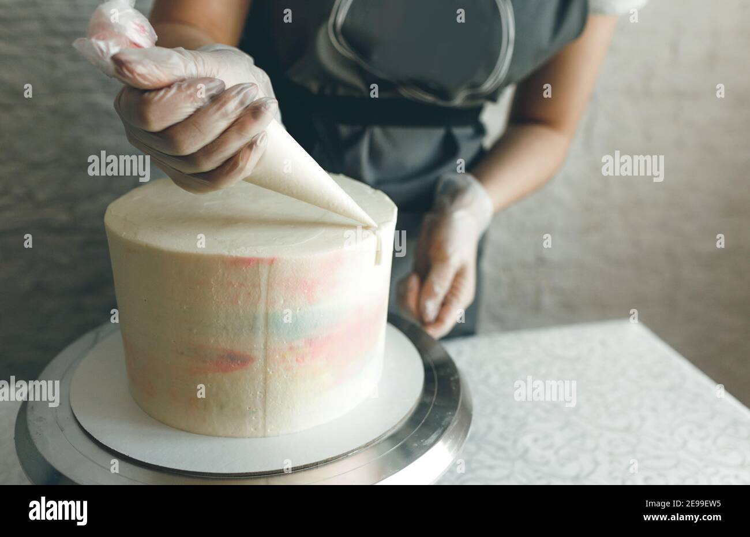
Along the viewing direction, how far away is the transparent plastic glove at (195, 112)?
It's about 54.9 cm away.

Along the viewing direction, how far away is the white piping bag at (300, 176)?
It's about 60.4 cm away.

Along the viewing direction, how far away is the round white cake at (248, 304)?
It's about 59.0 cm away.

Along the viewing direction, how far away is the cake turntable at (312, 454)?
It's about 60.4 cm away.

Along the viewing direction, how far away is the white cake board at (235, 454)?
It's about 60.2 cm away.

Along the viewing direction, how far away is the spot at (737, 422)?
It's about 74.5 cm away.

